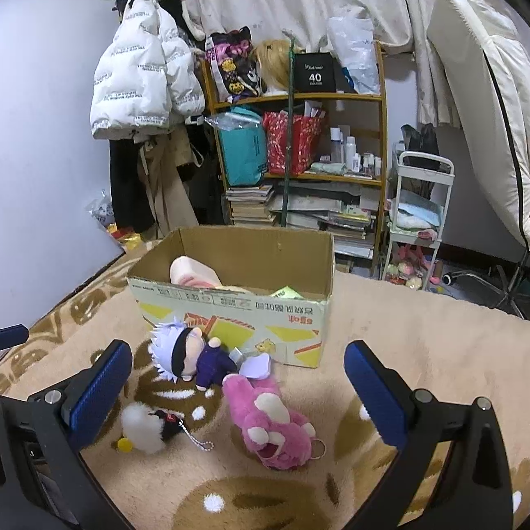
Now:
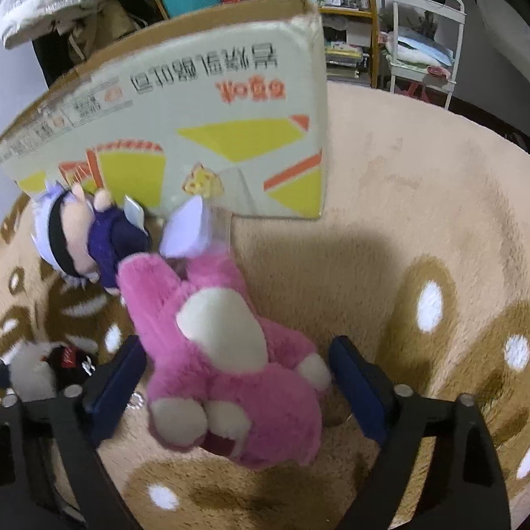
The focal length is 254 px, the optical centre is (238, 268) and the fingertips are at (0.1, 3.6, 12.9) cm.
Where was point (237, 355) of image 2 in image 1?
[279, 417]
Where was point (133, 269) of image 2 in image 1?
[234, 379]
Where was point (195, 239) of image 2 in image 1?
[265, 372]
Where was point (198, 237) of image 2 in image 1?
[266, 372]
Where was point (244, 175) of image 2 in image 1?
[287, 346]
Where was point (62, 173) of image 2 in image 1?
[185, 316]
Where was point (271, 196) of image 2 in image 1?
[296, 356]
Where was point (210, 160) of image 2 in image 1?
[274, 338]
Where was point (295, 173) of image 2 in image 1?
[309, 349]
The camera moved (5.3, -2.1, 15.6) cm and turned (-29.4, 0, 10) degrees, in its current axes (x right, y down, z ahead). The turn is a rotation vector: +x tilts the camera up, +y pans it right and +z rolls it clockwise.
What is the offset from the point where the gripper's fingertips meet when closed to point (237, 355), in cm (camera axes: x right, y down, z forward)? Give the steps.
In image 1: (279, 417)
Lens distortion: too large to triangulate
Estimated depth: about 9.2 cm
Right of the camera = (x - centre x) * depth / focal length = (237 - 238) * 9.2 / 254 = 0.0 cm
Down from the camera = (y - centre y) * depth / focal length = (355 - 268) * 9.2 / 254 = 3.2 cm
Offset = (right, down, depth) - fingertips = (0.0, 3.2, 9.2) - (0.1, 3.6, 12.9) = (-0.1, -0.4, -3.7) cm
Would closing now pinch that exact spot? maybe
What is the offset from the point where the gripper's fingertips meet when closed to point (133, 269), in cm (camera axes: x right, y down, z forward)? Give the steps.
In image 1: (234, 379)
Lens distortion: too large to triangulate
Estimated depth: about 11.2 cm
Right of the camera: about -4.9 cm
Down from the camera: about 0.0 cm
Offset = (right, down, depth) - fingertips = (-4.9, 0.0, 11.2) - (0.1, 3.6, 12.9) = (-5.0, -3.6, -1.7) cm
Would closing now pinch that exact spot? no
